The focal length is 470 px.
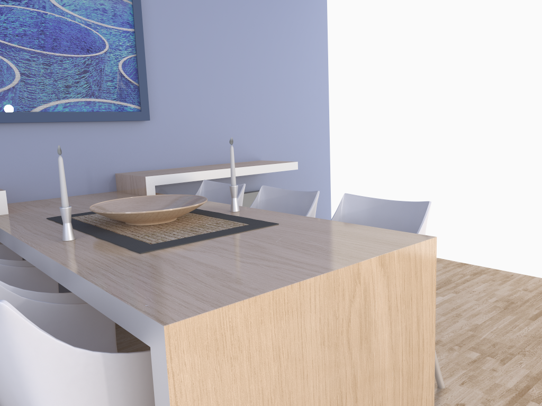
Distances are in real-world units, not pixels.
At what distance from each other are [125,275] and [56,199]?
1942 millimetres

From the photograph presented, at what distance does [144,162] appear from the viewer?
11.0 feet

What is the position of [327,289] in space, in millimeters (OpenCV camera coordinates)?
(147, 225, 1221)

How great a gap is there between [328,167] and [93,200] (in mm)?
2455

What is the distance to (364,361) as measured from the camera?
136cm

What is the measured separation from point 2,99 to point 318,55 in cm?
274

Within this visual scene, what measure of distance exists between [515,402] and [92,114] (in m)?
2.76

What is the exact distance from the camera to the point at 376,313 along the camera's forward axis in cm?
137

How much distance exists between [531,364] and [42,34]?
3.14 meters

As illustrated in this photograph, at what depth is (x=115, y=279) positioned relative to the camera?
122cm

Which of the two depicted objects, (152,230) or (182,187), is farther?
(182,187)

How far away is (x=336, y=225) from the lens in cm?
180

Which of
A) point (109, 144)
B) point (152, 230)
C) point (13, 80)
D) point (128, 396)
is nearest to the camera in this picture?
point (128, 396)

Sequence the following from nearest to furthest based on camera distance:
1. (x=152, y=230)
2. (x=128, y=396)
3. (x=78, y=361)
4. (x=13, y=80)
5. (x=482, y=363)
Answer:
(x=78, y=361)
(x=128, y=396)
(x=152, y=230)
(x=482, y=363)
(x=13, y=80)

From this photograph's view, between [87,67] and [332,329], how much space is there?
248 centimetres

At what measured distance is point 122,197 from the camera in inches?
114

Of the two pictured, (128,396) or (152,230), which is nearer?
(128,396)

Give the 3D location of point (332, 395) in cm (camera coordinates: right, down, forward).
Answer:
(17, 52, 128)

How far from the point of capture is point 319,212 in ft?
15.1

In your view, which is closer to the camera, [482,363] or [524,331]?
[482,363]

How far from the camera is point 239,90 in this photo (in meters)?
3.84

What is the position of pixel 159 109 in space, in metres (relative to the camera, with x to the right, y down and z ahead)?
(-0.81, -0.68, 3.40)

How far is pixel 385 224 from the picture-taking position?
2040 mm
